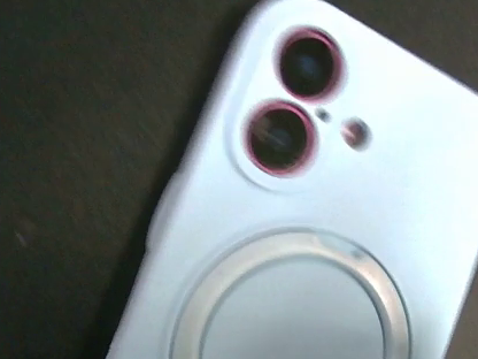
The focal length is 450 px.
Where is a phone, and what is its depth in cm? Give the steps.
Position in the image: (326, 209)
Endpoints: (148, 243), (446, 350)
Size in pixels = sqrt((446 - 148)**2 + (350 - 243)**2) = 317 px
True size ~ 7.2 cm
Distance from the camera = focal length * true size / size in pixels = 450 * 7.2 / 317 = 10.2 cm
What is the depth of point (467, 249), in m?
0.107
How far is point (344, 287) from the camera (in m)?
0.098
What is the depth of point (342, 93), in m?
0.098
